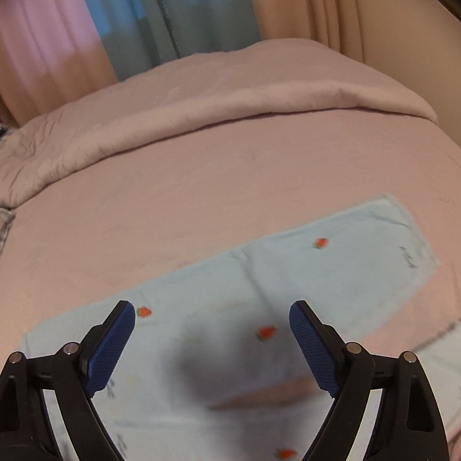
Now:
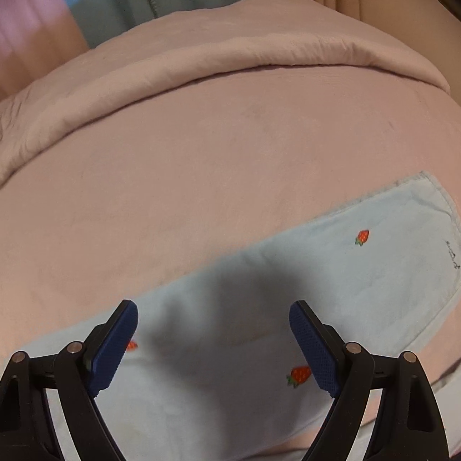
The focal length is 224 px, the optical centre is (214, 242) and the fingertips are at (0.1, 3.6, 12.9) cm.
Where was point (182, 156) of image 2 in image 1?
[192, 186]
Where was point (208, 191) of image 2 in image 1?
[207, 211]
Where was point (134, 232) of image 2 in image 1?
[152, 236]
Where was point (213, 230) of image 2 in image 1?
[208, 237]
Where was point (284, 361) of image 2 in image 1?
[254, 324]
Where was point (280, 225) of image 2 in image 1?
[257, 235]
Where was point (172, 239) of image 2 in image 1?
[179, 242]
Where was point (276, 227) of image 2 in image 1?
[254, 236]
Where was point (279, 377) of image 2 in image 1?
[250, 333]
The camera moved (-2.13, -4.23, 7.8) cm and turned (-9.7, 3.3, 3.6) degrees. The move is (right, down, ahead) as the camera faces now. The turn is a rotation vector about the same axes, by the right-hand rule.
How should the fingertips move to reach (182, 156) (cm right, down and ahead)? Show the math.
In image 1: (192, 186)
Lens distortion: too large to triangulate
Depth by eye ≈ 24.4 cm
Right of the camera ≈ -3.7 cm
Down from the camera ≈ -9.9 cm
From the fingertips = (right, down, depth) − fingertips = (-3.7, -9.9, 24.4) − (0.1, 3.6, 12.9) = (-3.8, -13.5, 11.5) cm
Would closing now pinch that exact spot? no
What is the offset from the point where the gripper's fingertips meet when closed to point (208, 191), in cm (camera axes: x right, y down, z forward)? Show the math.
In image 1: (207, 211)
Lens distortion: small
With the camera's turn undone = (207, 211) rotated by (9.7, -3.3, -3.6) degrees = (190, 172)
Disparity in y = 172 − 191 = -19 px
Pixels from centre = 172 − 242 = -70 px
Depth = (focal length × move down − pixels from centre × move ahead) / disparity = (224 × (-4.23) − (-70) × 7.8) / (-19) = (-947.52 − (-546)) / (-19) = -401.52 / (-19) = 21.1 cm
Right of the camera = (x − centre x) × depth / focal length = (208 − 214) × 21.1 / 224 = -0.6 cm
Down from the camera = (y − centre y) × depth / focal length = (191 − 242) × 21.1 / 224 = -4.8 cm
From the fingertips = (right, down, depth) − fingertips = (-0.6, -4.8, 21.1) − (0.1, 3.6, 12.9) = (-0.7, -8.4, 8.2) cm
Would closing now pinch that exact spot? no
